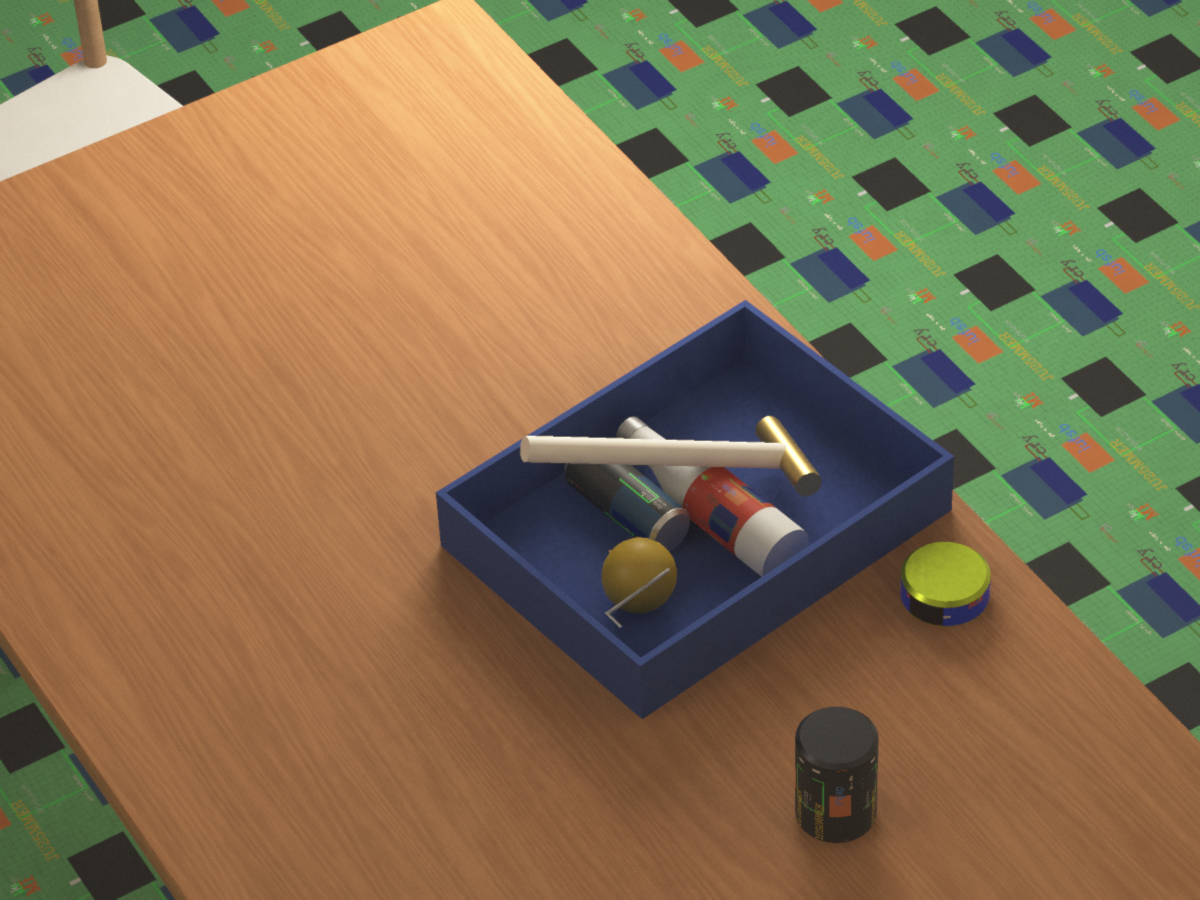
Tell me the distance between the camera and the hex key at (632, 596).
In this image, the depth of the hex key at (632, 596) is roughly 354 cm.

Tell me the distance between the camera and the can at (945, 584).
In this image, the depth of the can at (945, 584) is roughly 357 cm.

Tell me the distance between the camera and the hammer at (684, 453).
In this image, the depth of the hammer at (684, 453) is roughly 361 cm.

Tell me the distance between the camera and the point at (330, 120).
In this image, the depth of the point at (330, 120) is roughly 413 cm.

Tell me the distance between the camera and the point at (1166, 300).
In this image, the depth of the point at (1166, 300) is roughly 492 cm.

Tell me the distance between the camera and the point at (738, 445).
In this image, the depth of the point at (738, 445) is roughly 364 cm.

